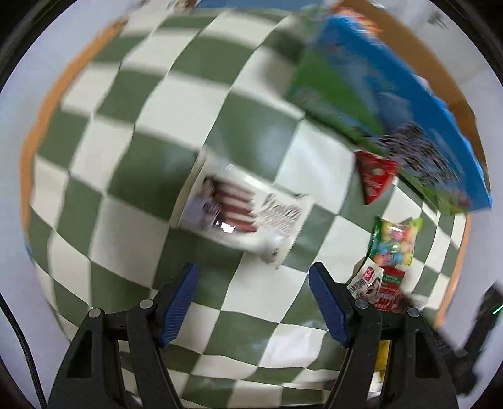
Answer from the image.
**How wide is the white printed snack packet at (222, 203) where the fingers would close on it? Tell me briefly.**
Somewhere near 6.2 cm.

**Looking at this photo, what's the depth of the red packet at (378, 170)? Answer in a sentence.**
Its depth is about 17.3 cm.

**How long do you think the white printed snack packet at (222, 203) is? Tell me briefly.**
10.8 cm or so.

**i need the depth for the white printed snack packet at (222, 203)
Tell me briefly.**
15.6 cm from the camera.

